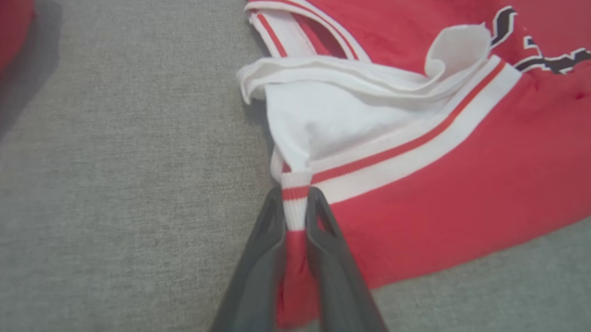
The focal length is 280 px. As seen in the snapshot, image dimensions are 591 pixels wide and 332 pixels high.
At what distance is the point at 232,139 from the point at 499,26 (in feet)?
0.610

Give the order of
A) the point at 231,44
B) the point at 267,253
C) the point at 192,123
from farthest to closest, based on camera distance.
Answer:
the point at 231,44 → the point at 192,123 → the point at 267,253

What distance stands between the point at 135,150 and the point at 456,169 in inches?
5.55

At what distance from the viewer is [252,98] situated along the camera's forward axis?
0.139 m

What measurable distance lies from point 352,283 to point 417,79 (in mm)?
117

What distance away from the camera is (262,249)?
0.249 ft

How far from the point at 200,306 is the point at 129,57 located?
0.131m

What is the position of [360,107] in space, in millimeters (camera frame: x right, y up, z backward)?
(29, 26, -127)

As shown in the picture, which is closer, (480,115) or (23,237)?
(23,237)

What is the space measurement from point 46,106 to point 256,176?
0.104 m

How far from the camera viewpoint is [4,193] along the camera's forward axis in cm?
10.5

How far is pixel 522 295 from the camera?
11.7cm

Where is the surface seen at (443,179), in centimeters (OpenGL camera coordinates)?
(6.5, -0.6, -12.1)

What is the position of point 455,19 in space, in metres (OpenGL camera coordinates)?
(0.111, 0.102, -0.191)

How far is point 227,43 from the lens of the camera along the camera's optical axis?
0.163 m

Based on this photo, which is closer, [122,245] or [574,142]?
[122,245]

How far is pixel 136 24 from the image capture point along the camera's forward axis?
0.165 meters

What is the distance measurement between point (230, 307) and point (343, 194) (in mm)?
63

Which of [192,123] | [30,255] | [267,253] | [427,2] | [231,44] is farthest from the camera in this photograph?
[427,2]

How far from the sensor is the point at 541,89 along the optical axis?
15.6 cm

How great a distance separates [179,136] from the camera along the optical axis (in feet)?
0.415

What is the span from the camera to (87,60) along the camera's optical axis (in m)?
0.146
